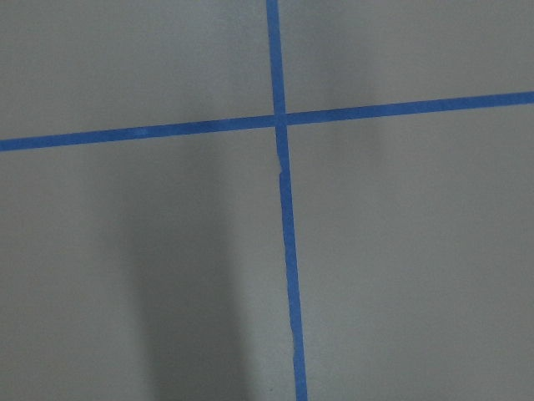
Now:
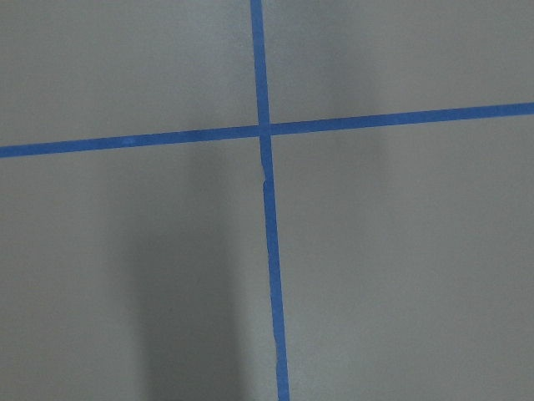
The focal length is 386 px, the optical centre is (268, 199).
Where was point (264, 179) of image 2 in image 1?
[280, 170]
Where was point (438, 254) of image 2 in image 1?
[455, 244]
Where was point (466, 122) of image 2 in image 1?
[486, 110]
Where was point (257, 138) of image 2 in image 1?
[273, 128]
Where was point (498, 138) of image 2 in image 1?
[518, 126]
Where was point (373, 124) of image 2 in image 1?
[391, 113]
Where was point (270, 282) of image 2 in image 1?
[287, 274]
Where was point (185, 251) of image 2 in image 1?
[201, 243]
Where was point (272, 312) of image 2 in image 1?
[289, 303]
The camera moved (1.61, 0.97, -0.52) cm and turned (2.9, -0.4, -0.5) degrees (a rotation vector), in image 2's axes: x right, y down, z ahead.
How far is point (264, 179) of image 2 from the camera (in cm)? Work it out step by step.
Match in image 1: (280, 170)
Lens distortion: small
Corrected for the turn = (280, 170) rotated by (-2.9, 0.4, 0.5) degrees = (283, 190)
Shift in x = 283 - 264 = 19 px
Pixels from centre = 283 - 268 = 15 px
Depth = (focal length · move right - pixels from centre · move ahead) / shift = (386 · 1.61 - 15 · (-0.52)) / 19 = (621.46 - (-7.8)) / 19 = 629.26 / 19 = 33.1 cm
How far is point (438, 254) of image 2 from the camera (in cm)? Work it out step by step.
Match in image 1: (455, 244)
Lens distortion: small
Corrected for the turn = (455, 244) rotated by (-2.9, 0.4, 0.5) degrees = (459, 266)
Shift in x = 459 - 438 = 21 px
Pixels from centre = 459 - 268 = 191 px
Depth = (focal length · move right - pixels from centre · move ahead) / shift = (386 · 1.61 - 191 · (-0.52)) / 21 = (621.46 - (-99.32)) / 21 = 720.78 / 21 = 34.3 cm
